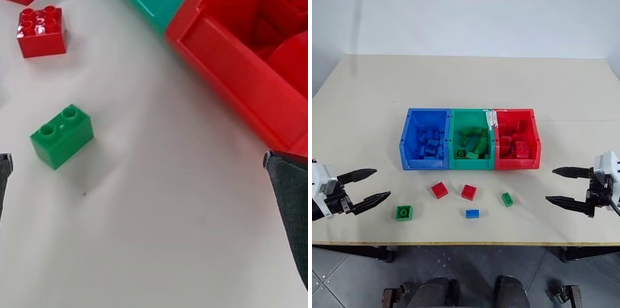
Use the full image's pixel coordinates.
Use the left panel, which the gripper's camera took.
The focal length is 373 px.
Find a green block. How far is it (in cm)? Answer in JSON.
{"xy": [63, 136], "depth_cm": 20.5}
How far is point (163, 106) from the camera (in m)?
0.235
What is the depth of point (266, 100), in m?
0.194
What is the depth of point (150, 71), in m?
0.255
